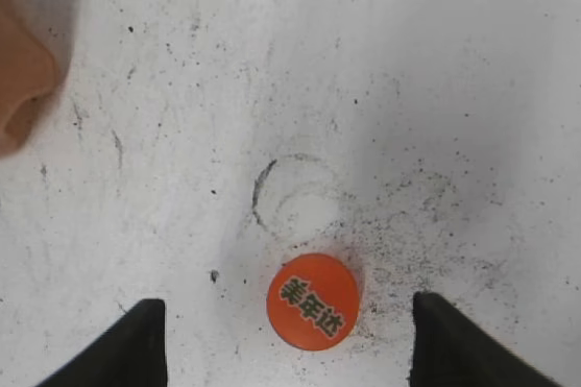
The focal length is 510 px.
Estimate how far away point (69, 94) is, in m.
0.18
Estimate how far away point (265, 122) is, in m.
0.17
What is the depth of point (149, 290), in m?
0.18
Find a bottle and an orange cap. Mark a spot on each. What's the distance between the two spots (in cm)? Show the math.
Bottle: pixel (7, 70), depth ≈ 15.2 cm
Orange cap: pixel (314, 294), depth ≈ 15.7 cm
Gap in the image plane ≈ 11.3 cm
Depth gap = 15.7 − 15.2 = 0.5 cm
Straight-line distance = √(gap in the image plane² + depth gap²) = √(11.3² + 0.5²) = 11.3 cm
